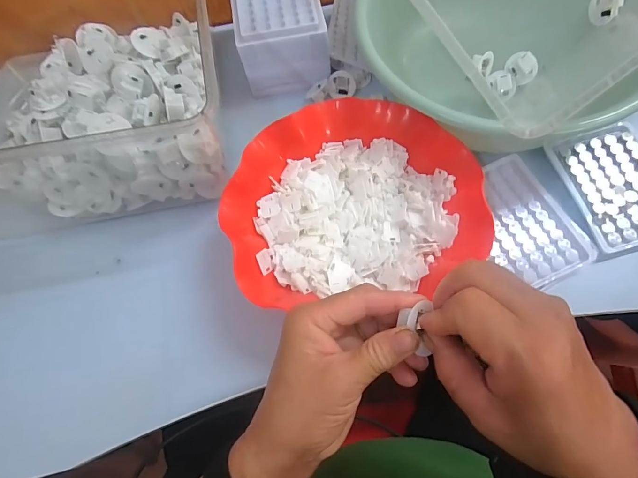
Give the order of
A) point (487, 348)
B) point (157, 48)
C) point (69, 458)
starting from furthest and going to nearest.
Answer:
1. point (157, 48)
2. point (69, 458)
3. point (487, 348)

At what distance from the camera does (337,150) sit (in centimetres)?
37.7

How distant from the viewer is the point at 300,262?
0.321 metres

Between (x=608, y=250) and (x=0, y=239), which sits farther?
(x=0, y=239)

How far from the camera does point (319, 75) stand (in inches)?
17.26

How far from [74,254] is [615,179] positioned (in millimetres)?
543

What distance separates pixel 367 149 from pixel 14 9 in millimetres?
497

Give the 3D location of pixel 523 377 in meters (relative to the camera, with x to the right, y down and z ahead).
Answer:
(0.088, 0.059, 0.151)

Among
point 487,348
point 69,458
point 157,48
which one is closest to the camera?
point 487,348

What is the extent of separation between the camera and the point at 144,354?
0.348 m

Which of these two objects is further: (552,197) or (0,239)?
(0,239)

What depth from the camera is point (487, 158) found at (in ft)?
1.288

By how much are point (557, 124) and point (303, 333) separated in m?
0.245

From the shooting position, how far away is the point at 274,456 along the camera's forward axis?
8.00 inches

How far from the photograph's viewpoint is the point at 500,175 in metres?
0.366

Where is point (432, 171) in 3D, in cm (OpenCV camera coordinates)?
(11.2, -6.6, 35.1)

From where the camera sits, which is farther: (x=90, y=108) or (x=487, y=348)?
(x=90, y=108)

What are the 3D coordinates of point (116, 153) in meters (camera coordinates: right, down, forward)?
(-0.168, -0.072, 0.322)

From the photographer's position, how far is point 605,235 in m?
0.332

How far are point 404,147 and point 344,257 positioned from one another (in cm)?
12.5

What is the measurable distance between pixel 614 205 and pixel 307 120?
308 millimetres

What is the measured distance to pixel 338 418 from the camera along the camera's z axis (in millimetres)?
201

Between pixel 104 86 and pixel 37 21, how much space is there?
0.973ft
